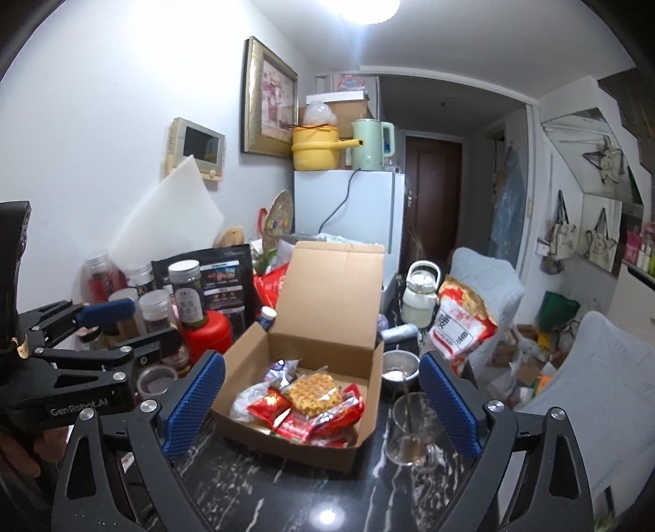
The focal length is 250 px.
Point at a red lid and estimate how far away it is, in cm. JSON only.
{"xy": [207, 332], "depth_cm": 42.7}
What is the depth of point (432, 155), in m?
3.206
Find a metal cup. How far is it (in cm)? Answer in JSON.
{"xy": [395, 370], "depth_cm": 53.0}
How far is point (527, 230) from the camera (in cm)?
140.9
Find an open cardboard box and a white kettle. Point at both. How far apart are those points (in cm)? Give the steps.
Open cardboard box: at (287, 444), depth ~ 30.0 cm
White kettle: at (420, 301), depth ~ 66.4 cm
Offset in the image plane ~ 36.5 cm
Depth offset = 66.4 - 30.0 = 36.4 cm
Total distance = sqrt(offset in the image plane**2 + depth offset**2) = sqrt(36.5**2 + 36.4**2) = 51.5 cm
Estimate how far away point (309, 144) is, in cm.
98.8
